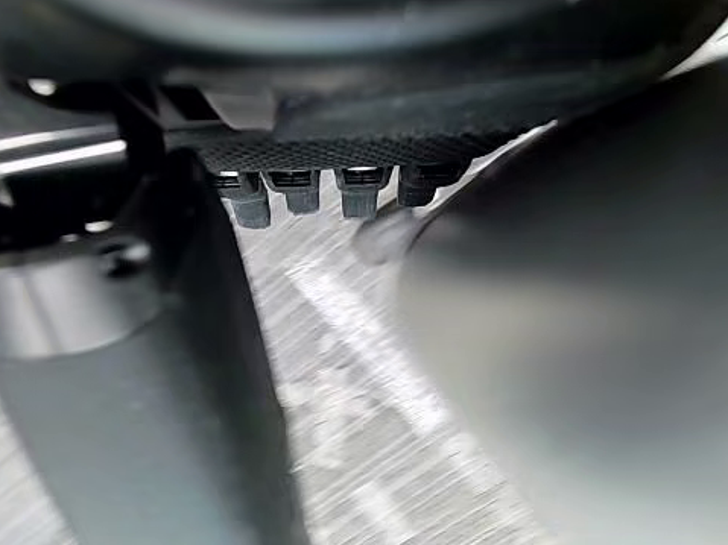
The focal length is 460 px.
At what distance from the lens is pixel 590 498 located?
83 mm

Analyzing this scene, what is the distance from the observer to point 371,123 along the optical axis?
0.07m

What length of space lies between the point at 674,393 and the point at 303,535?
0.07 m

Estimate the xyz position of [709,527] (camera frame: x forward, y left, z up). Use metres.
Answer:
(0.071, -0.052, -0.039)

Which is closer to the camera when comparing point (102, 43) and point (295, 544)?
point (102, 43)

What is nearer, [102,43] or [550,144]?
[102,43]

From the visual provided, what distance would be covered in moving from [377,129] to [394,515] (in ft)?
2.33

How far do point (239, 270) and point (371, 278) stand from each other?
1.833ft

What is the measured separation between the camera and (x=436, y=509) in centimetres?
66.2

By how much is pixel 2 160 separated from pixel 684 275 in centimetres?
9.7

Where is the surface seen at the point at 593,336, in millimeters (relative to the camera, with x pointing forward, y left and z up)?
(85, -40, -12)

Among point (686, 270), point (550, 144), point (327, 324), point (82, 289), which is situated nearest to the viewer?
point (82, 289)

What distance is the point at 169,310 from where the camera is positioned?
0.05 metres

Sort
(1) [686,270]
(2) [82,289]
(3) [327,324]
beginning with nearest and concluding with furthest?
1. (2) [82,289]
2. (1) [686,270]
3. (3) [327,324]

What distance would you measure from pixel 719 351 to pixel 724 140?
0.117 feet

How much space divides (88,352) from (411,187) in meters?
0.10

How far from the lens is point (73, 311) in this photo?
4.4 centimetres

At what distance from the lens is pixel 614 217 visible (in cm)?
8.9

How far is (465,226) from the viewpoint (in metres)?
0.12

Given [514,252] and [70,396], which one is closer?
[70,396]

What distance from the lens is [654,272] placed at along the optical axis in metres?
0.08

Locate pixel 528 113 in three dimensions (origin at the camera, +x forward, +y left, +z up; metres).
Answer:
(0.066, -0.022, 0.021)

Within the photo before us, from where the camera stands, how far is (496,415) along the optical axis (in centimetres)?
9.9
